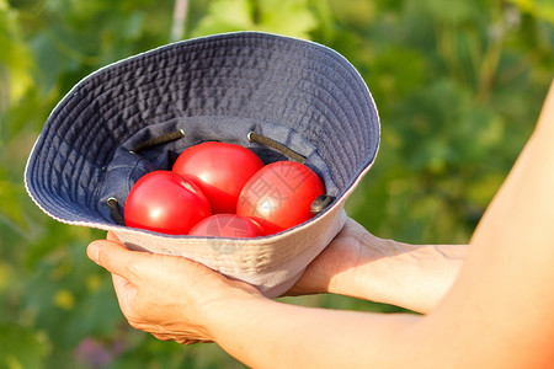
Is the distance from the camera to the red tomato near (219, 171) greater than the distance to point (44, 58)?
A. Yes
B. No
B
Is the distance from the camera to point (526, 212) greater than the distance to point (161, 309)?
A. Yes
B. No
B
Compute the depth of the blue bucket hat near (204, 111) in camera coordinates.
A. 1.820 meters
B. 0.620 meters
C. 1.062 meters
C
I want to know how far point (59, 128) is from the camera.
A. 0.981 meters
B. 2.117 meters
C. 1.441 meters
A
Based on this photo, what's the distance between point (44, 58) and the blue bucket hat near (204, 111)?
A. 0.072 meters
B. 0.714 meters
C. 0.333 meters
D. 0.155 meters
C
